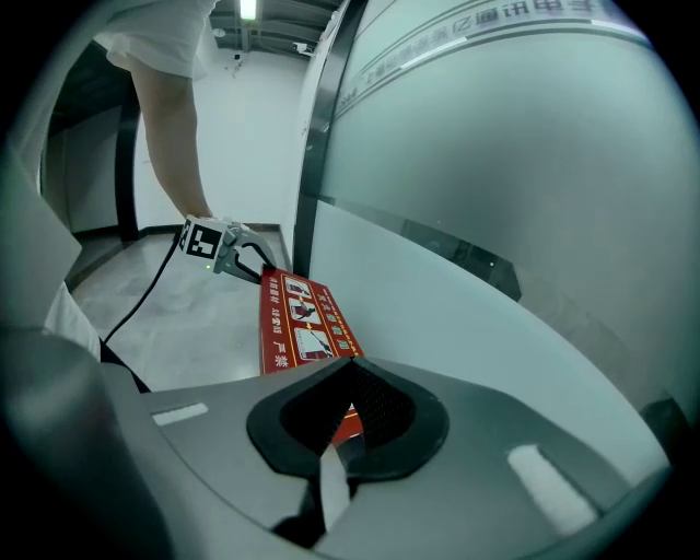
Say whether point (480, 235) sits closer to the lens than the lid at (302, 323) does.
Yes.
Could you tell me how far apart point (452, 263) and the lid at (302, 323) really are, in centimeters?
Around 29.6 centimeters.
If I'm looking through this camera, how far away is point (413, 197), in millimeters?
Around 333 millimeters.
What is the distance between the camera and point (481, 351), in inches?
Around 8.4 inches.
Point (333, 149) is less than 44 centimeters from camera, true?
No.
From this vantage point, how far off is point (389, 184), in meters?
Around 0.398 meters.
